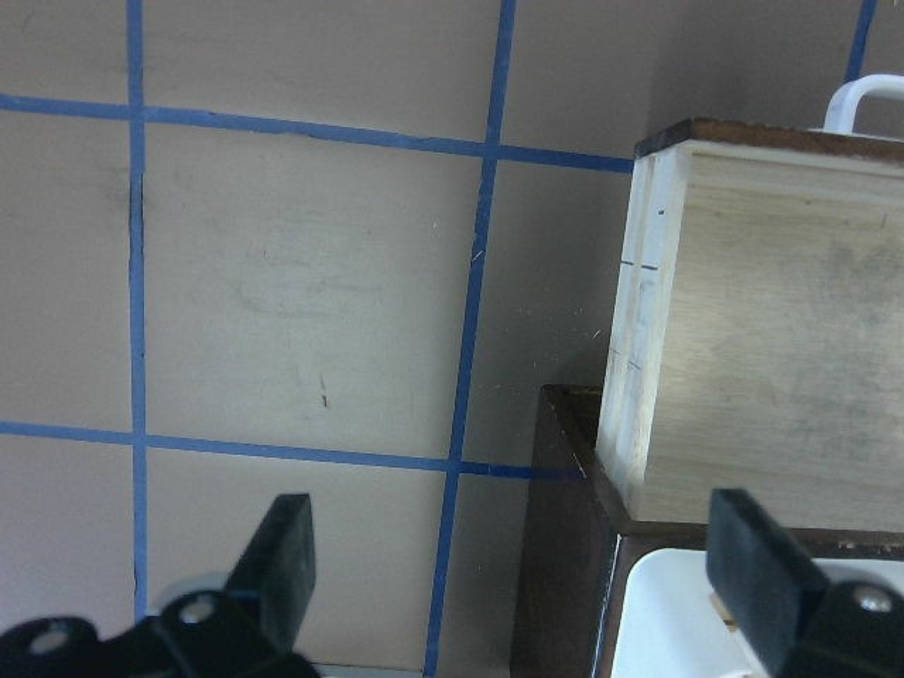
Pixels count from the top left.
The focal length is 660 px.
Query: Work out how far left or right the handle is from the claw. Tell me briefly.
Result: For the handle: 16.5 cm to the right.
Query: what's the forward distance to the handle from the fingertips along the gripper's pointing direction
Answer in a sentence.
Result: I'd say 18.2 cm.
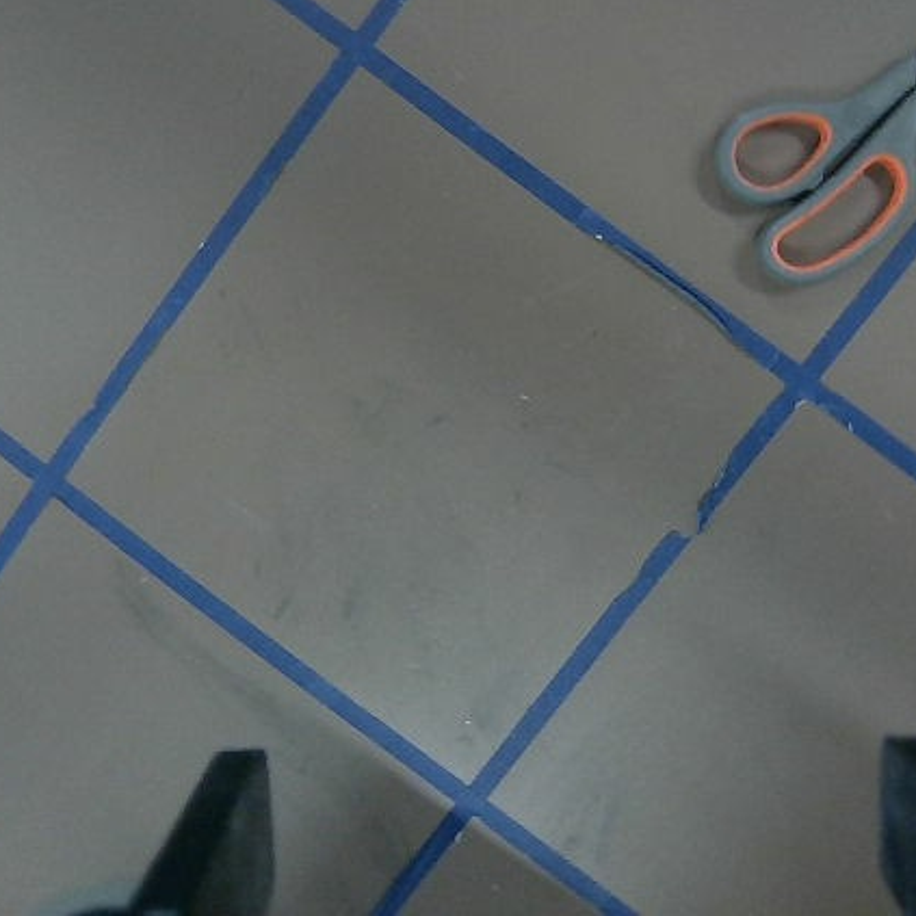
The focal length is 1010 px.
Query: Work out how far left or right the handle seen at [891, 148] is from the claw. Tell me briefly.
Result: For the handle seen at [891, 148]: 15.1 cm to the right.
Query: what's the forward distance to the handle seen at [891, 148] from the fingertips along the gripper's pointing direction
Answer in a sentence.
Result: I'd say 27.4 cm.
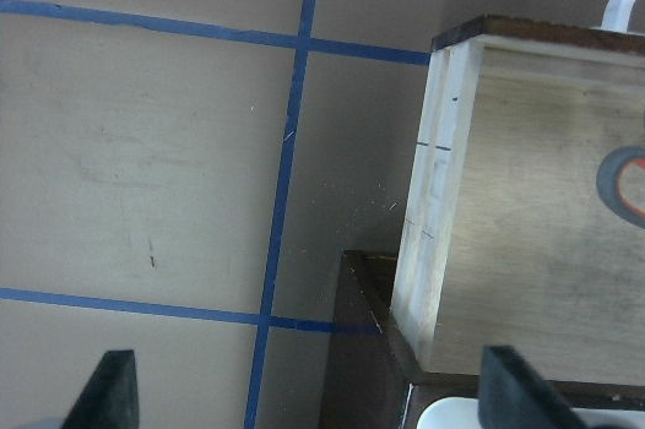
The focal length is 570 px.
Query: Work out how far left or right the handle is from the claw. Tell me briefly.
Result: For the handle: 17.1 cm to the right.
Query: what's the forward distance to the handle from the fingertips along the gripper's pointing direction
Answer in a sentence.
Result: I'd say 17.3 cm.
